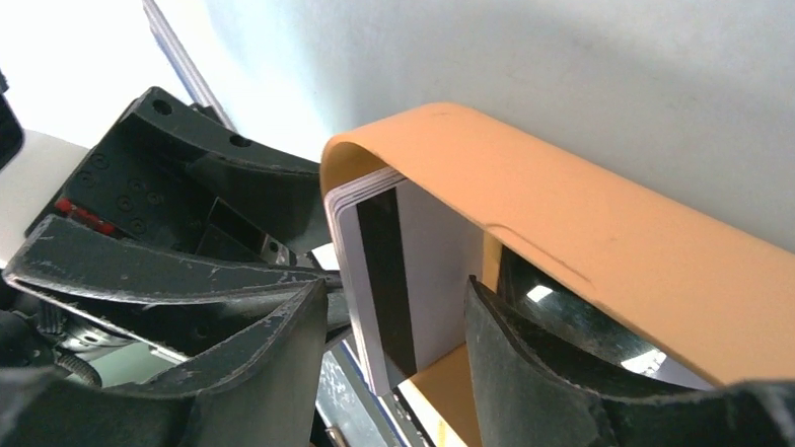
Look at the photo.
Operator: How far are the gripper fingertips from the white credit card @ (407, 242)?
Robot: It's 0.018 meters.
